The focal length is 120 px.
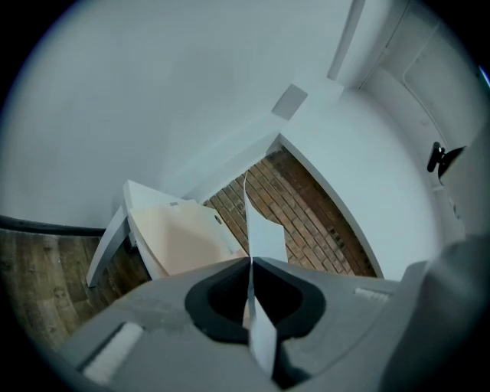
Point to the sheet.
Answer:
(264, 238)

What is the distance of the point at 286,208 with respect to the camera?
0.746m

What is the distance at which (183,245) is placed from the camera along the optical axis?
0.807ft

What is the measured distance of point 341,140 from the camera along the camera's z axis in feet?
2.109

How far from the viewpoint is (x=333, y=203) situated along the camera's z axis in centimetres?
71.6

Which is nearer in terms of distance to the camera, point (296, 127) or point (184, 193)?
point (184, 193)

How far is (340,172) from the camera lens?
23.93 inches

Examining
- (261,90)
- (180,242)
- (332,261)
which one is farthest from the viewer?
(332,261)

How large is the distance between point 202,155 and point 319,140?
76.0 centimetres

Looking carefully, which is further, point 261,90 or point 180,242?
point 261,90

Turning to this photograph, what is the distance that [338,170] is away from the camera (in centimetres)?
61.2

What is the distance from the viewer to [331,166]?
2.040ft

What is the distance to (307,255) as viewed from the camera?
668 millimetres

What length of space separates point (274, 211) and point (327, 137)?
0.633 meters

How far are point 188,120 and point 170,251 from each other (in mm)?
517

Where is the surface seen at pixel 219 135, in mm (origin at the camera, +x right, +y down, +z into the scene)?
(-160, -361, 603)

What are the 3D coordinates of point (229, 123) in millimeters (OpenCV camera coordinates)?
(-101, -418, 578)

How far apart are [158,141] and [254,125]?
1.796 ft
